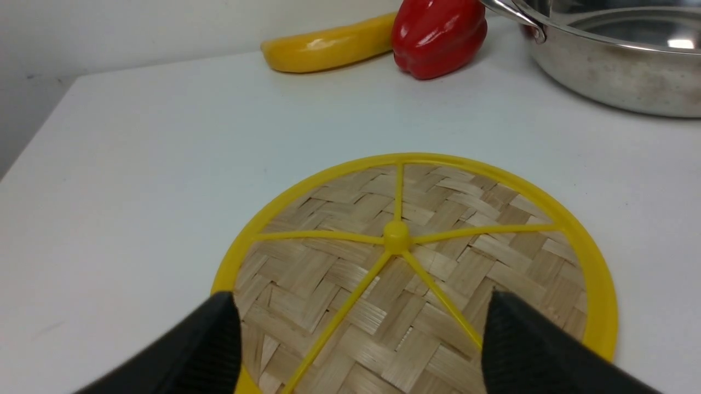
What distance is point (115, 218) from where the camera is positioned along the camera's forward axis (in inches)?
13.57

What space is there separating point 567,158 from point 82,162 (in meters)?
0.37

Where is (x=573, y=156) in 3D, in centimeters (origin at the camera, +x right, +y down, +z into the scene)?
(15.3, -3.3, 34.5)

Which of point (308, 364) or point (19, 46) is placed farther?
point (19, 46)

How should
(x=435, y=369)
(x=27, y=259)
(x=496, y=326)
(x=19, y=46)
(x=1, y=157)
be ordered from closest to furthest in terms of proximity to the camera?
1. (x=496, y=326)
2. (x=435, y=369)
3. (x=27, y=259)
4. (x=19, y=46)
5. (x=1, y=157)

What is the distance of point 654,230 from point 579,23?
0.28 metres

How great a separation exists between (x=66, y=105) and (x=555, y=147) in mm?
436

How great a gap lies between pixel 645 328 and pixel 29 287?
1.139ft

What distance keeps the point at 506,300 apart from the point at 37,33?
537 millimetres

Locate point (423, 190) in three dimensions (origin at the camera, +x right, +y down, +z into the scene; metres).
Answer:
(0.045, -0.008, 0.313)

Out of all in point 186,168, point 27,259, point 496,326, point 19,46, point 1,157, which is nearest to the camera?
point 496,326

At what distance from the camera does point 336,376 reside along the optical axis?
0.754ft

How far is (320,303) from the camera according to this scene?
257mm

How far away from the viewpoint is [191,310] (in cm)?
27.9

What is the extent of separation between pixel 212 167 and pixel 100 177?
8.7 cm

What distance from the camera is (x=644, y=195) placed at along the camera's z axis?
1.020ft

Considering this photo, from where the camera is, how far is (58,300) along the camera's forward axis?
29.4cm

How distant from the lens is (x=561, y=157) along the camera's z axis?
34.5cm

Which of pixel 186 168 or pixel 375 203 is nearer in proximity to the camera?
pixel 375 203

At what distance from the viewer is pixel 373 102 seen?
42.4 centimetres

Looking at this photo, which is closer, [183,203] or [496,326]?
[496,326]

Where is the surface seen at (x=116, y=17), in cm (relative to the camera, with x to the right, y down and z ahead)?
(-22.9, -17.9, 48.0)

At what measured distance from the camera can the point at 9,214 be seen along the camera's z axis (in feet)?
1.18
